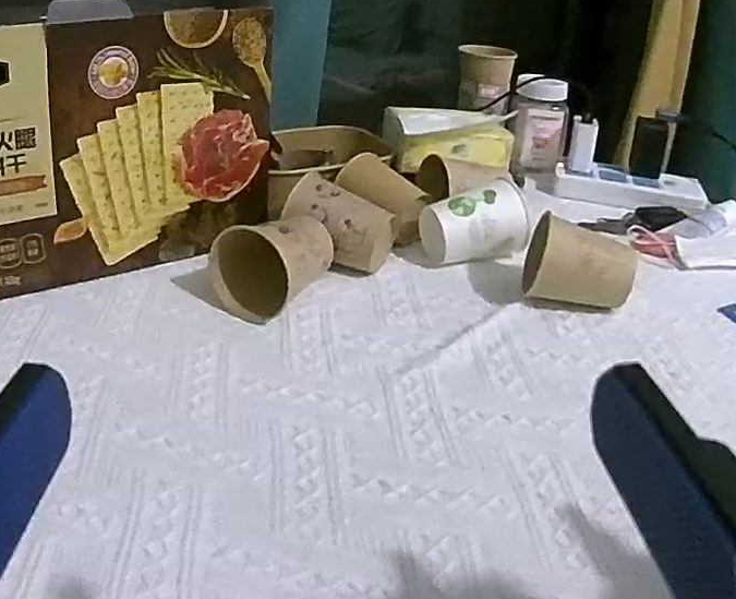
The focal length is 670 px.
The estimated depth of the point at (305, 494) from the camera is 14.6 in.
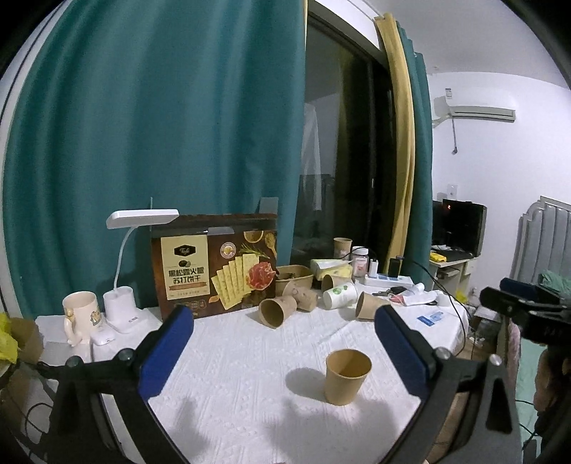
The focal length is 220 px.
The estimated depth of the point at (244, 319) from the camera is 21.5 in.
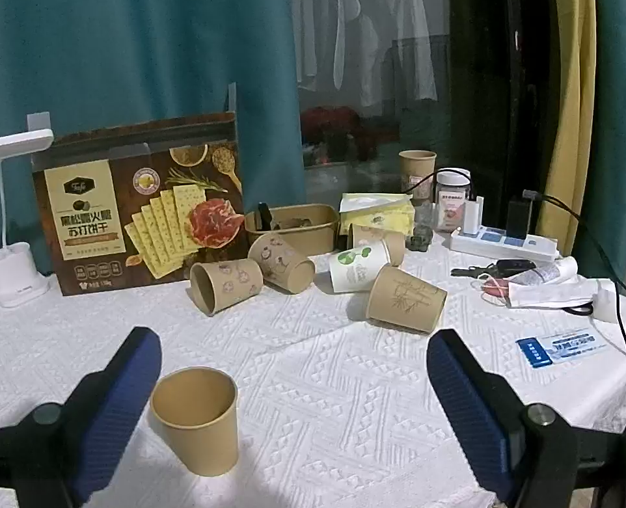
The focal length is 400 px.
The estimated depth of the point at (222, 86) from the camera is 25.6 in.
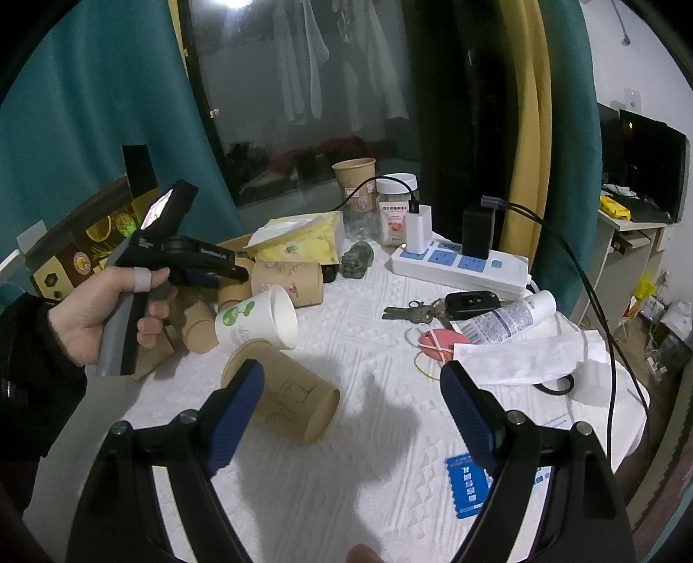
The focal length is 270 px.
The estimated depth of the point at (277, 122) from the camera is 28.7 in.
